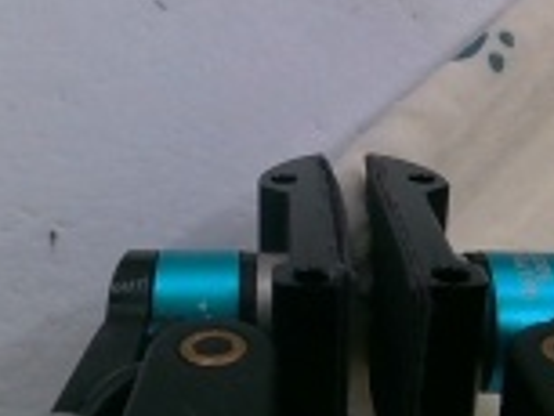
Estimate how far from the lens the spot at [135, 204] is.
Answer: about 4.6in
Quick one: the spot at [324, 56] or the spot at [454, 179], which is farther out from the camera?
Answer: the spot at [324, 56]
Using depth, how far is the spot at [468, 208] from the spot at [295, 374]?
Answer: about 1.9in
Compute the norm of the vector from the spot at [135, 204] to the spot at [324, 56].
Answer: about 1.8in
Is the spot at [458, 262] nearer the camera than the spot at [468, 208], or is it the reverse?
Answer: the spot at [458, 262]
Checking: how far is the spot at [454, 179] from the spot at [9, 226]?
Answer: about 2.5in
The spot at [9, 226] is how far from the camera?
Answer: about 4.4in
